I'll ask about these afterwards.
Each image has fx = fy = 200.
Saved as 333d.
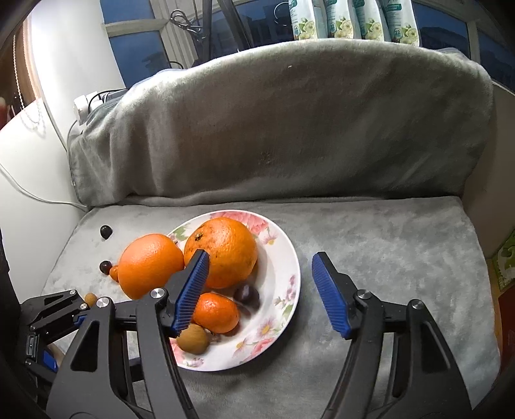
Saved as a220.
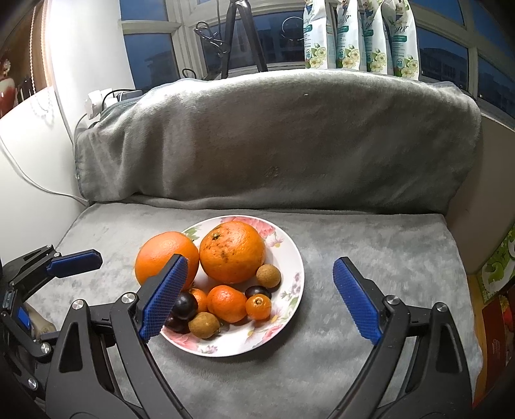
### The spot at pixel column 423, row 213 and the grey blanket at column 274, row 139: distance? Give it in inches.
Around 10.3 in.

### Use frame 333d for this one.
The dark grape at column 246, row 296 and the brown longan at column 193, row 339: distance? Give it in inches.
About 2.4 in, straight-line.

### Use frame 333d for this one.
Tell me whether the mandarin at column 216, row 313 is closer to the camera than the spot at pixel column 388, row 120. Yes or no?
Yes

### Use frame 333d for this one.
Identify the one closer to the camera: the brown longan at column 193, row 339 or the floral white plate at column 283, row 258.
Going with the brown longan.

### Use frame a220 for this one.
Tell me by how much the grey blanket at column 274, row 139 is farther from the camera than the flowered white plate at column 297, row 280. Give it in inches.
2.3 in more distance.

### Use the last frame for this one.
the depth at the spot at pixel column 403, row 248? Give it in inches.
8.0 in from the camera.

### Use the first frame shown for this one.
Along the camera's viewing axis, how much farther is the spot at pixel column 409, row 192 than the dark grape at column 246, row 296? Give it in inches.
1.9 in farther.

